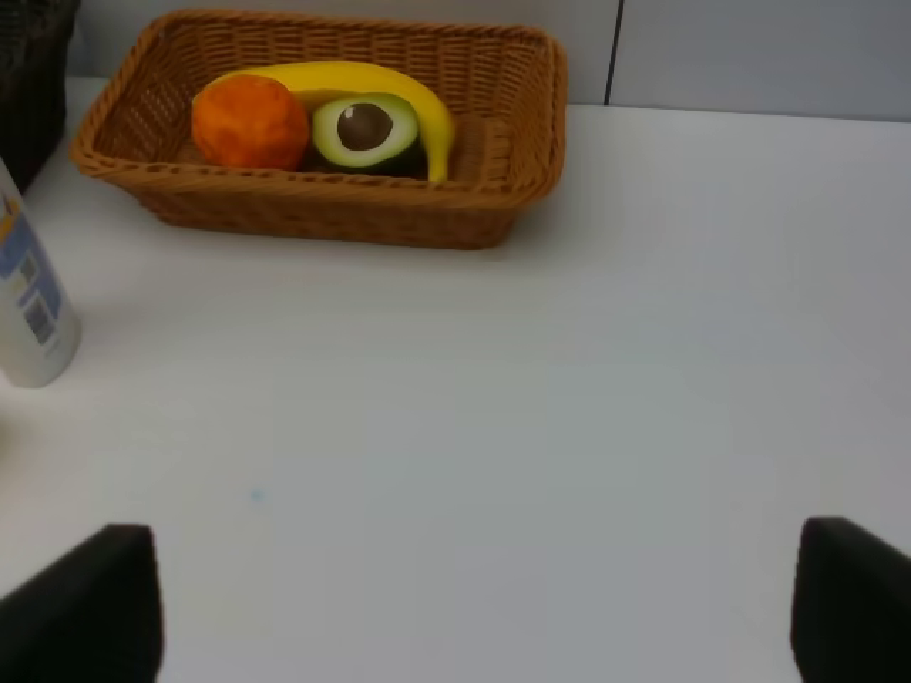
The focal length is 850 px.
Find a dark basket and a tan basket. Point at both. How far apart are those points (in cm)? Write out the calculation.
Dark basket: pixel (29, 86), depth ≈ 56.1 cm
Tan basket: pixel (329, 214), depth ≈ 53.1 cm
Offset across the image ≈ 21.6 cm
Depth offset = 56.1 - 53.1 = 3.0 cm
Total distance = √(offset across the image² + depth offset²) = √(21.6² + 3.0²) = 21.8 cm
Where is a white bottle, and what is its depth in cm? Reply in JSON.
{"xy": [29, 305], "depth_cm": 45.2}
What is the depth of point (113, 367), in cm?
49.4
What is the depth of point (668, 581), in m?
0.40
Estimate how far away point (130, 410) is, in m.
0.47
